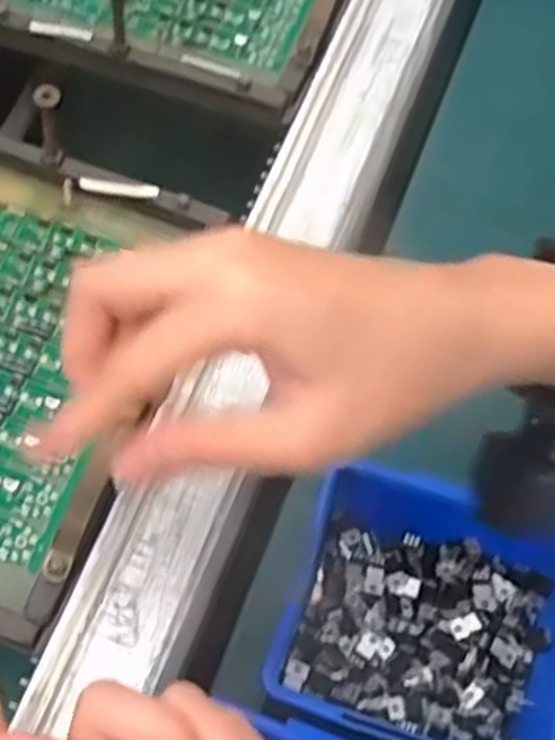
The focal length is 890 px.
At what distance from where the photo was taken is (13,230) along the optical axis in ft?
1.374

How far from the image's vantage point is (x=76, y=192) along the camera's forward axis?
0.430 m

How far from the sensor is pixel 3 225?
0.420m

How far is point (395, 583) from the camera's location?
1.454 feet

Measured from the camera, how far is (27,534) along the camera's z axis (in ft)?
1.127

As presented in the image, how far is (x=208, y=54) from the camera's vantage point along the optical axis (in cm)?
48.8

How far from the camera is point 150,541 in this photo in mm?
337

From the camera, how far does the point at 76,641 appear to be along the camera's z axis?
0.319 metres

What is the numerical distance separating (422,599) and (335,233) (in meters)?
0.181

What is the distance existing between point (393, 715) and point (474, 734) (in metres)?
0.037

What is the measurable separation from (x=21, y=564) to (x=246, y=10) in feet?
1.045

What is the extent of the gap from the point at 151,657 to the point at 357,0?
1.190ft

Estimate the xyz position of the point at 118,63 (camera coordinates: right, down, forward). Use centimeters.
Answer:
(-8.1, -14.9, 47.0)

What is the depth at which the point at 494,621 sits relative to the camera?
42.9 centimetres

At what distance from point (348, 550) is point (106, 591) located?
0.490ft

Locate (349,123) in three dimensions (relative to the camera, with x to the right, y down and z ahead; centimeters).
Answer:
(3.2, -11.4, 46.2)

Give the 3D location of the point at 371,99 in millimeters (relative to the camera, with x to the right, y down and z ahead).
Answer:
(43, -127, 470)
